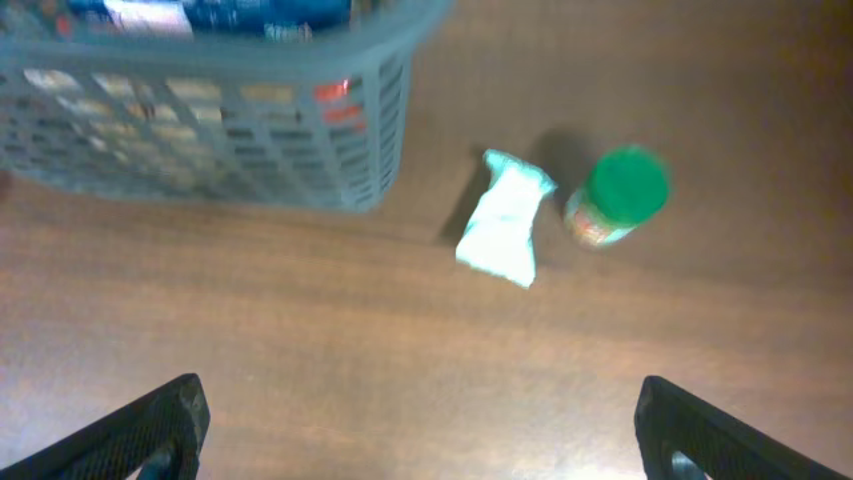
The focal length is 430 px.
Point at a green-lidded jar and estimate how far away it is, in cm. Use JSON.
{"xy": [623, 194], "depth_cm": 36.4}
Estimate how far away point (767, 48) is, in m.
0.523
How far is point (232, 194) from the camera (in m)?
0.375
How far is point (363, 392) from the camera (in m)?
0.393
